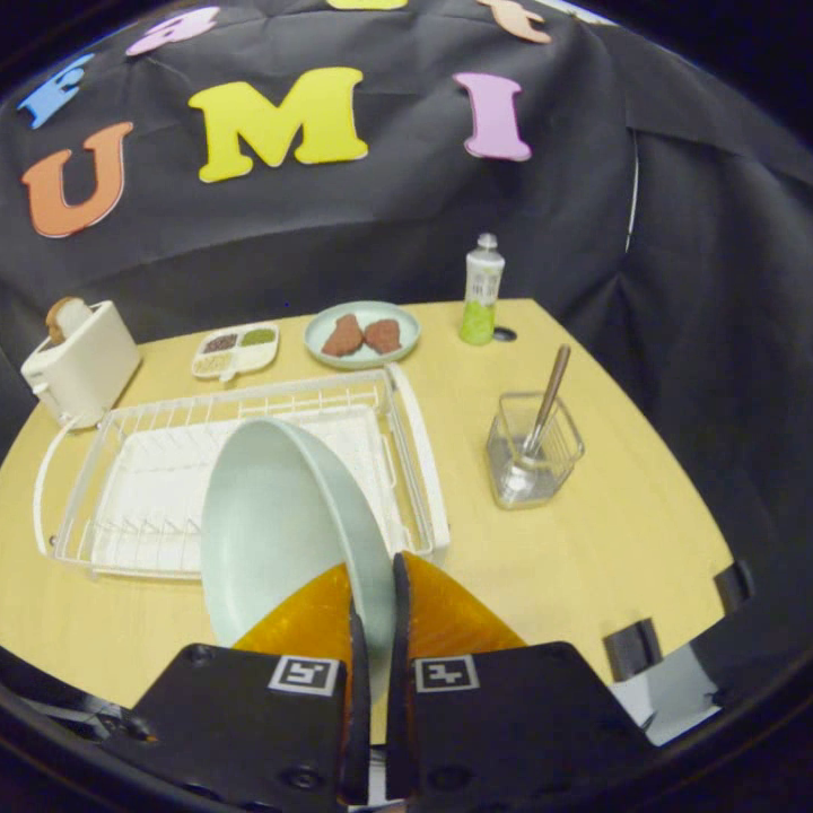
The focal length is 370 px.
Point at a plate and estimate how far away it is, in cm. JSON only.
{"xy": [369, 312], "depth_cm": 71.4}
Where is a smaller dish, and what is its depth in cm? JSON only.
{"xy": [239, 348], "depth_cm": 64.3}
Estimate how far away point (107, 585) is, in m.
0.280
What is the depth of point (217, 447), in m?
0.449
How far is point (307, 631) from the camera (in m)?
0.083
